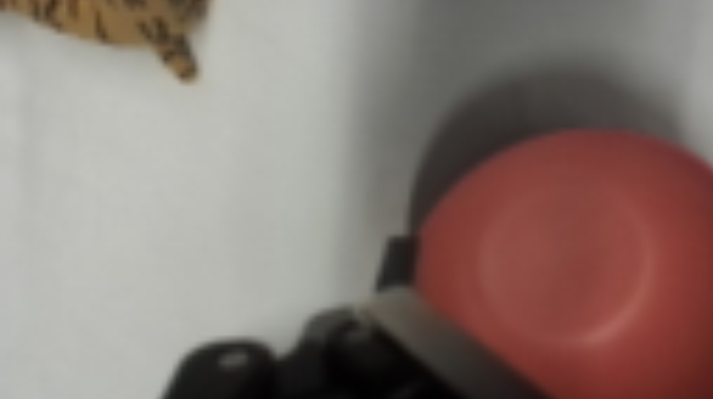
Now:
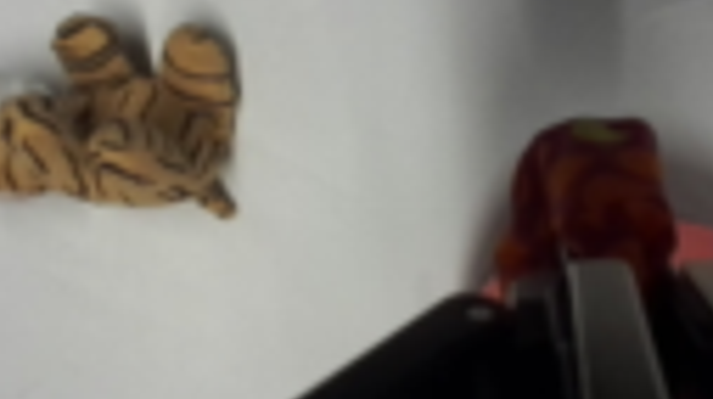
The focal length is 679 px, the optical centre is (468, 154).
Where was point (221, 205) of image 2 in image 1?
[184, 64]
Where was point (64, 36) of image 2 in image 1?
out of view
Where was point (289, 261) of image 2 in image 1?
[245, 137]
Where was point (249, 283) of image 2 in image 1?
[197, 155]
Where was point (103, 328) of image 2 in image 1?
[17, 181]
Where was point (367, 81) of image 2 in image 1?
out of view
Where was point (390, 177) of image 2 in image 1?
[369, 66]
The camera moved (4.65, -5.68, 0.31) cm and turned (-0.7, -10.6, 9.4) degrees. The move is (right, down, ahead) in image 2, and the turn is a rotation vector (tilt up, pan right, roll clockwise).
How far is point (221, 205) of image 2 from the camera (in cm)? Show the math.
In image 1: (184, 64)
Lens distortion: small
Corrected for the turn = (184, 64) rotated by (0.7, 10.6, -9.4) degrees = (311, 96)
Disparity in y = 96 - 205 = -109 px
Pixels from centre = 96 - 154 = -58 px
Depth = (focal length · move down - pixels from centre · move ahead) / disparity = (679 · (-5.68) - (-58) · 0.31) / (-109) = (-3856.72 - (-17.98)) / (-109) = -3838.74 / (-109) = 35.2 cm
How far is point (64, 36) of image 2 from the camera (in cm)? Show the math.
In image 1: out of view, so can't triangulate
Estimated depth ≈ 30.3 cm
